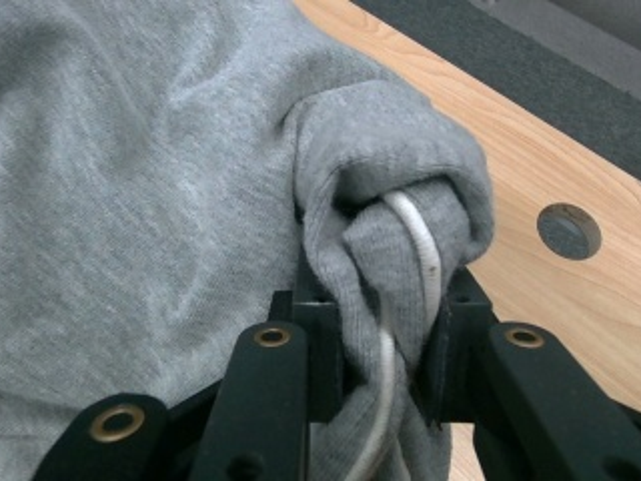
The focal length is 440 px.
range the grey garment at [93, 201] to the white drawstring at [421, 241]: 0.072 metres
range the spot at [409, 431] to the spot at [345, 367]: 0.018 metres
distance camera to the grey garment at [93, 201]: 0.097 metres
camera range to the white drawstring at [421, 241]: 0.075 metres
the spot at [345, 367] z-depth: 0.081 metres
further back: the spot at [485, 111] or the spot at [409, 431]: the spot at [485, 111]
distance from the spot at [485, 111] to the spot at [259, 231]: 0.345 metres
